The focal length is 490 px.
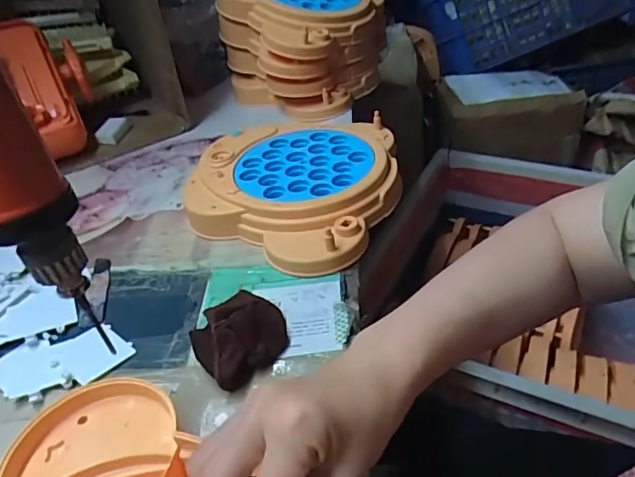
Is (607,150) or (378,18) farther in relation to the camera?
(607,150)

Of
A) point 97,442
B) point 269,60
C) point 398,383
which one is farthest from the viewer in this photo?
point 269,60

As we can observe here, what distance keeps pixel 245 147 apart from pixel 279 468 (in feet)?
1.517

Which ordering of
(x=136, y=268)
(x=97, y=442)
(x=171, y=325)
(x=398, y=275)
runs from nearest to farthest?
(x=97, y=442) → (x=171, y=325) → (x=136, y=268) → (x=398, y=275)

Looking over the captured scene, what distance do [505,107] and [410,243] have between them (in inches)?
17.08

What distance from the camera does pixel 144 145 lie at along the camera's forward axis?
77.0cm

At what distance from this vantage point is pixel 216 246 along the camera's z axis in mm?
548

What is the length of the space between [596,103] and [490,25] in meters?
0.418

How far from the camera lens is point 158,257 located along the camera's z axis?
0.548m

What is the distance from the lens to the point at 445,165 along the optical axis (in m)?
1.148

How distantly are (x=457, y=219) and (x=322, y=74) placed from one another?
59.3 cm

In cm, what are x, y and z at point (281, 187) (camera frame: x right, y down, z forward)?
(-4.1, -5.7, 55.3)

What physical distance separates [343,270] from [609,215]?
0.797 ft

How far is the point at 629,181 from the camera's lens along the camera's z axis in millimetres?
306

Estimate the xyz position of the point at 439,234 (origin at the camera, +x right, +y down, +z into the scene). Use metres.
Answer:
(0.296, -0.009, 1.176)

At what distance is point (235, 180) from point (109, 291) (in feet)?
0.588

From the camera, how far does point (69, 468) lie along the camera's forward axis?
334 millimetres

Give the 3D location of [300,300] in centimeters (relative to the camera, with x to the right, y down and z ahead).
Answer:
(-1.6, 5.8, 46.4)

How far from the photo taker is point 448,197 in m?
1.177

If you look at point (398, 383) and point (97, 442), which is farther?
point (97, 442)

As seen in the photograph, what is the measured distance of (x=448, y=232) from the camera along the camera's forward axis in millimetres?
1180

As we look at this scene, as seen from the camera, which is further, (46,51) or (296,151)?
(46,51)

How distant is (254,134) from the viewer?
0.647m
